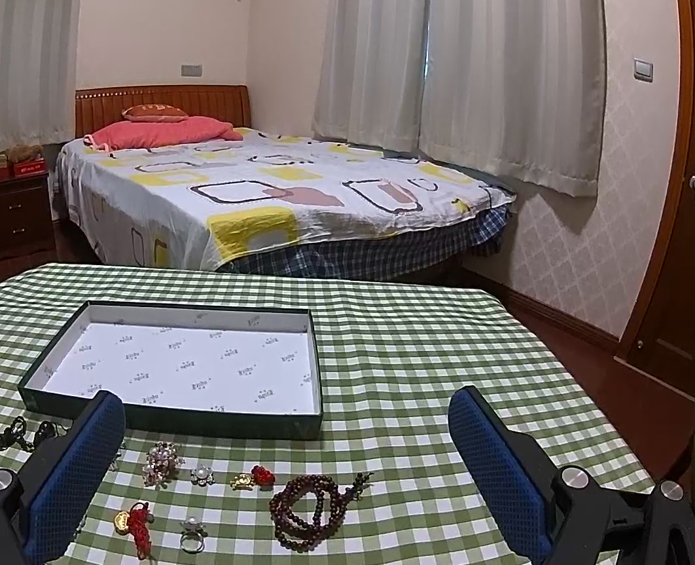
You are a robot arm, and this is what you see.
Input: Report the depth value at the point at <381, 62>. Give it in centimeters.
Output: ~192.7 centimeters
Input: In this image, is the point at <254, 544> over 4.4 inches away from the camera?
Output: Yes
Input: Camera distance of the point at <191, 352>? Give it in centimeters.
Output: ~47.8 centimeters
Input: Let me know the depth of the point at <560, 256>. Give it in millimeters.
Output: ~1644 millimeters
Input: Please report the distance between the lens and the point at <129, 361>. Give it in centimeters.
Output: ~43.9 centimeters
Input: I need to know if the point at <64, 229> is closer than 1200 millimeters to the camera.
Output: No
